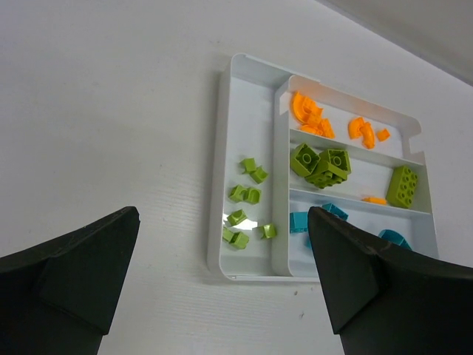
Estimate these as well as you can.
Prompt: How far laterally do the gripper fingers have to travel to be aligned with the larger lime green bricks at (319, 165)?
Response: 4 inches to the right

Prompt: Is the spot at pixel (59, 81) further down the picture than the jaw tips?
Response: no

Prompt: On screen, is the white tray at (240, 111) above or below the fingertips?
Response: above

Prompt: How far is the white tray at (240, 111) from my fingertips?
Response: 10 inches

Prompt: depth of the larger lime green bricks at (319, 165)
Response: 15 inches

